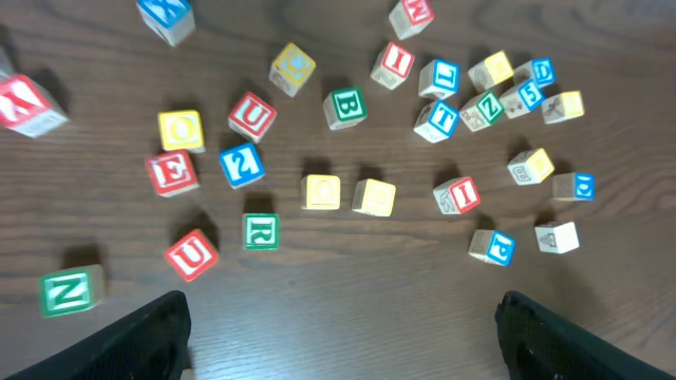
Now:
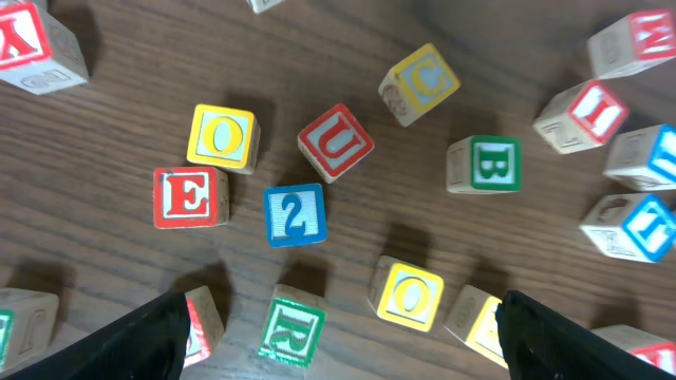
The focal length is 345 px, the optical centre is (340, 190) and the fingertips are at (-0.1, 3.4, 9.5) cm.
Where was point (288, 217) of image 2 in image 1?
[238, 166]
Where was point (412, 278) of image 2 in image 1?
[321, 181]
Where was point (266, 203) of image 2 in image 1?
[222, 161]
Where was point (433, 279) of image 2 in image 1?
[333, 178]
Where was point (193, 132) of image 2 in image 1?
[162, 131]
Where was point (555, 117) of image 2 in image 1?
[377, 69]
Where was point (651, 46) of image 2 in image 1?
[418, 16]
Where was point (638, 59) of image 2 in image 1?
[413, 24]
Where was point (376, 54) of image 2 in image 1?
[260, 55]
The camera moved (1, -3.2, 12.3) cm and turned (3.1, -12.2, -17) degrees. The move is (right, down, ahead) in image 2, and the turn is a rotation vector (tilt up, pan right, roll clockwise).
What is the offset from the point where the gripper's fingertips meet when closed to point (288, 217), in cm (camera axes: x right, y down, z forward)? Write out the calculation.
In image 1: (238, 166)
Lens distortion: small
Without the rotation = (238, 166) rotated by (-3.1, 12.2, 17) degrees = (322, 168)
Disparity in y = 168 − 217 = -49 px
Pixels from centre = 168 − 190 = -22 px
Depth = (focal length × move down − pixels from centre × move ahead) / disparity = (345 × (-3.2) − (-22) × 12.3) / (-49) = (-1104 − (-270.6)) / (-49) = -833.4 / (-49) = 17.0 cm
Right of the camera = (x − centre x) × depth / focal length = (288 − 340) × 17.0 / 345 = -2.6 cm
Down from the camera = (y − centre y) × depth / focal length = (217 − 190) × 17.0 / 345 = 1.3 cm
From the fingertips = (right, down, depth) − fingertips = (-2.6, 1.3, 17.0) − (-0.1, 3.4, 9.5) = (-2.5, -2.1, 7.5) cm
Between the fingers? no
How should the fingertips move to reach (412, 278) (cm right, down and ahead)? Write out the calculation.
In image 1: (321, 181)
Lens distortion: small
Without the rotation = (321, 181) rotated by (-3.1, 12.2, 17) degrees = (395, 205)
Disparity in y = 205 − 278 = -73 px
Pixels from centre = 205 − 190 = 15 px
Depth = (focal length × move down − pixels from centre × move ahead) / disparity = (345 × (-3.2) − 15 × 12.3) / (-73) = (-1104 − 184.5) / (-73) = -1288.5 / (-73) = 17.7 cm
Right of the camera = (x − centre x) × depth / focal length = (412 − 340) × 17.7 / 345 = 3.7 cm
Down from the camera = (y − centre y) × depth / focal length = (278 − 190) × 17.7 / 345 = 4.5 cm
From the fingertips = (right, down, depth) − fingertips = (3.7, 4.5, 17.7) − (-0.1, 3.4, 9.5) = (3.8, 1.1, 8.2) cm
Between the fingers? no
